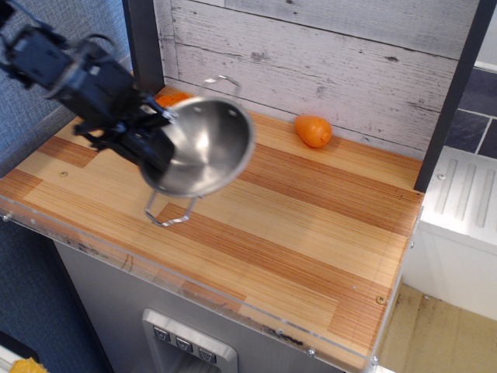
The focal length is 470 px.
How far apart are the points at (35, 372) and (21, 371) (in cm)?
0.8
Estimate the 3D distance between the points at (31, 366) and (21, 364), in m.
0.006
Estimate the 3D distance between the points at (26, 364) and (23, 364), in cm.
0.2
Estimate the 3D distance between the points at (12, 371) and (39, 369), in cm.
1.4
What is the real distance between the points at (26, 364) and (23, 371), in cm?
0.3
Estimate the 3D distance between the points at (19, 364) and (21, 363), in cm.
0.1
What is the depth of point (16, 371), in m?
0.254
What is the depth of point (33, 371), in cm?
25.4
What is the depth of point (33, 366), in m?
0.256
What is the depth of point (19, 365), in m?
0.256
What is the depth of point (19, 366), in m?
0.256
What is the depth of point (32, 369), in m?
0.255
